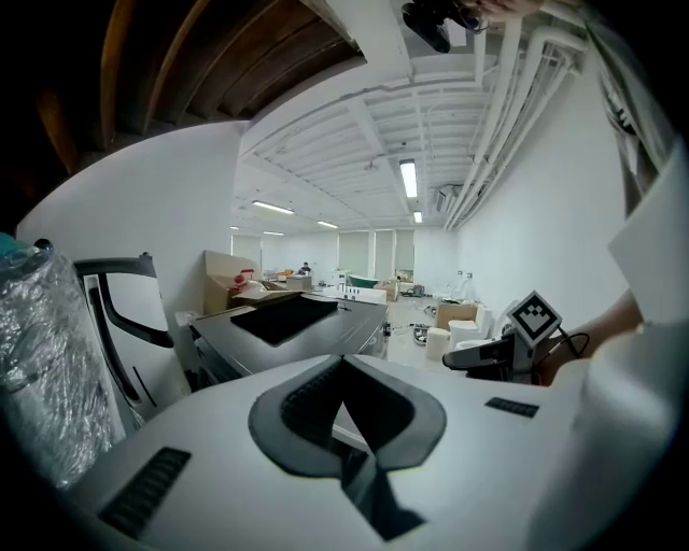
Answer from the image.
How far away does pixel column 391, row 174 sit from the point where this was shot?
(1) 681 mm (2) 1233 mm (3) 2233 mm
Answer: 3
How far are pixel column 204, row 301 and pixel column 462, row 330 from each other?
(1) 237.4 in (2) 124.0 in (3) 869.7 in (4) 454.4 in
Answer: 2
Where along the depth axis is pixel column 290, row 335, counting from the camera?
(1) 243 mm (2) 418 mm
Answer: 2
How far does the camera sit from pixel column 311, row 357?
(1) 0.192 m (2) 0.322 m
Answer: 2
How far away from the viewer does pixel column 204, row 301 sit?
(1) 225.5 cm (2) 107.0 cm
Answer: 2
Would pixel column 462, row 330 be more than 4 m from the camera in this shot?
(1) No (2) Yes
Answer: 1
